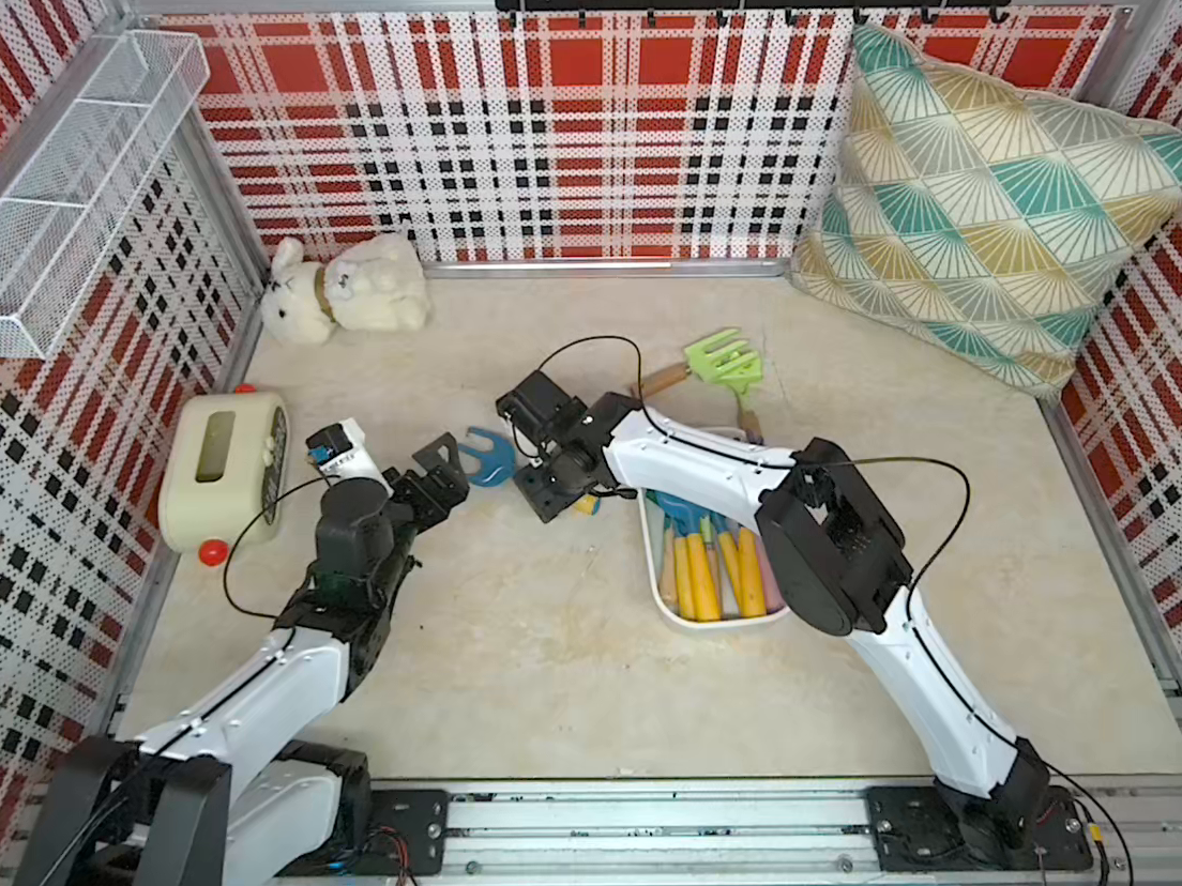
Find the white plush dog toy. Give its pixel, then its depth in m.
(380, 283), 1.067 m
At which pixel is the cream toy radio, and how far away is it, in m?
(223, 483), 0.892 m
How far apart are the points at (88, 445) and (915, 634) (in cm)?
86.1
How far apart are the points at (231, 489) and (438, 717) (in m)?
0.34
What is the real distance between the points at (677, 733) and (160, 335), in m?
0.80
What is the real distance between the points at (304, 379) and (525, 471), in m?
0.40
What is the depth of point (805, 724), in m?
0.82
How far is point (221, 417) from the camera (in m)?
0.94
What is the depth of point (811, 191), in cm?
120.0
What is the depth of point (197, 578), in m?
0.92
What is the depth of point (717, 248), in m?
1.29
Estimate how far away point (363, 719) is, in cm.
82.3
